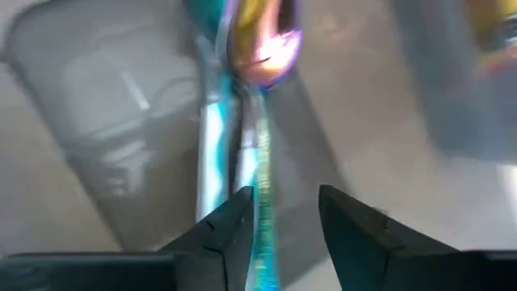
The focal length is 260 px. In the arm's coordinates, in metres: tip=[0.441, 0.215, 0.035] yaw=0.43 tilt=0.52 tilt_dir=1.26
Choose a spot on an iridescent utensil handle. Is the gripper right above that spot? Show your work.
Iridescent utensil handle: at (262, 162)
Spot straight below the gripper: (275, 191)
Error right in the image ≈ -0.006 m
Error up in the image ≈ 0.013 m
Image right, in the arm's axes = (cos(yaw), sin(yaw)) = (cos(0.43), sin(0.43)) = (0.909, 0.417)
Image up, in the arm's axes = (-sin(yaw), cos(yaw)) = (-0.417, 0.909)
Move = error right × image right + error up × image up = -0.006 × (0.909, 0.417) + 0.013 × (-0.417, 0.909) = (-0.011, 0.009) m
New position = tip + move = (0.441, 0.215) + (-0.011, 0.009) = (0.430, 0.224) m
Distance to move = √((-0.011)² + 0.009²) = 0.014 m
Lined up (within 0.02 m)? 0.014 < 0.02, so yes
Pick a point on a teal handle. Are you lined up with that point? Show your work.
Teal handle: at (260, 212)
Spot straight below the gripper: (275, 191)
Error right in the image ≈ -0.008 m
Error up in the image ≈ -0.008 m
Image right, in the arm's axes = (cos(yaw), sin(yaw)) = (cos(0.43), sin(0.43)) = (0.909, 0.417)
Image up, in the arm's axes = (-sin(yaw), cos(yaw)) = (-0.417, 0.909)
Move = error right × image right + error up × image up = -0.008 × (0.909, 0.417) + (-0.008) × (-0.417, 0.909) = (-0.004, -0.011) m
New position = tip + move = (0.441, 0.215) + (-0.004, -0.011) = (0.437, 0.204) m
Distance to move = √((-0.004)² + (-0.011)²) = 0.012 m
Lined up (within 0.02 m)? 0.012 < 0.02, so yes
